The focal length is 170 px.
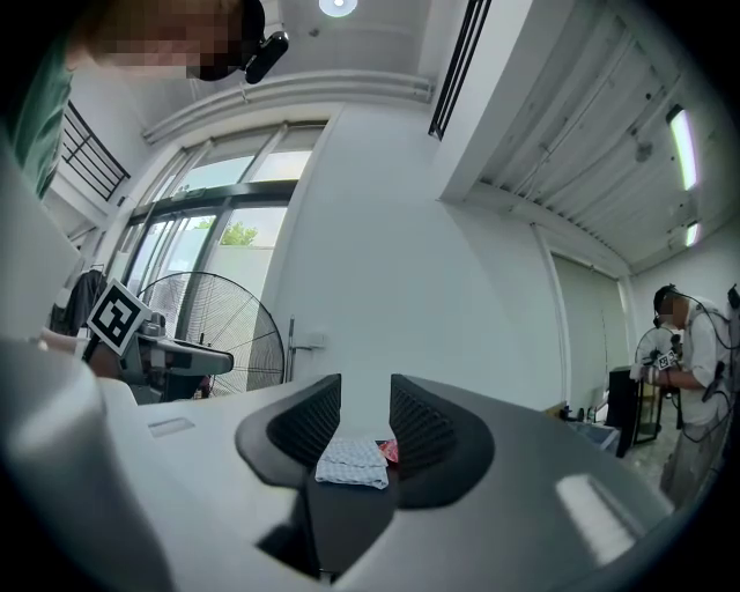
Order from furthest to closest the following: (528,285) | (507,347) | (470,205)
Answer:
1. (470,205)
2. (528,285)
3. (507,347)

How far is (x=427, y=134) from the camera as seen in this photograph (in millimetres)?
1628

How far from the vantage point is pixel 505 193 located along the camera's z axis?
49.48 inches

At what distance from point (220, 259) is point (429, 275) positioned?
1.749 metres

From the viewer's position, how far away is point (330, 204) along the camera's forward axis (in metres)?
1.168

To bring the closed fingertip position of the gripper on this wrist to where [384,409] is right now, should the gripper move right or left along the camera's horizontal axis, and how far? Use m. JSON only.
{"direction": "right", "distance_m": 0.096}

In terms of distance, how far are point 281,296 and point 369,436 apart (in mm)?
892

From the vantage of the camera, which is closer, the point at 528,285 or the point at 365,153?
the point at 528,285

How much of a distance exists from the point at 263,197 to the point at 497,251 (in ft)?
7.051

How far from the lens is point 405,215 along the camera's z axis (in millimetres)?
1171

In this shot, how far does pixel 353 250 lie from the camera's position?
1059 millimetres

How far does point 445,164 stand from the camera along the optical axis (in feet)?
3.651

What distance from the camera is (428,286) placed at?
1016mm

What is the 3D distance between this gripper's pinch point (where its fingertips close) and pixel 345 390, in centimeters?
85.0

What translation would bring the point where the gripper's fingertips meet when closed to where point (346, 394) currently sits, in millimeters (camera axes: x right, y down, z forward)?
(-99, 483, 699)

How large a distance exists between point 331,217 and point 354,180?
16.57 inches

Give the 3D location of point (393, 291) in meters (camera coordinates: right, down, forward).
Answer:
(0.152, 0.015, 0.991)

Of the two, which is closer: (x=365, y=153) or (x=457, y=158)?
(x=457, y=158)

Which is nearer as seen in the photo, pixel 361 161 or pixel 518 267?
pixel 518 267

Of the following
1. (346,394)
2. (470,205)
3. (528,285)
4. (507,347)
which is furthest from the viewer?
(470,205)

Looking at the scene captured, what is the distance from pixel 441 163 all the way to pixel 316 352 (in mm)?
1643

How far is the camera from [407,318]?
94.8cm

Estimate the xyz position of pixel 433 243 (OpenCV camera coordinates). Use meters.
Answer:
(0.443, -0.309, 1.115)

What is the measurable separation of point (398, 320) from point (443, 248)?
0.593 m

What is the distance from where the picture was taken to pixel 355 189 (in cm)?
122.9

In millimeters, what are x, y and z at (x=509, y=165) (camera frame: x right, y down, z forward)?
(1174, -1020, 1021)

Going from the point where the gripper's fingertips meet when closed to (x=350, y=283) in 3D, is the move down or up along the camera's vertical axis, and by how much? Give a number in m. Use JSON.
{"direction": "up", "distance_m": 0.084}
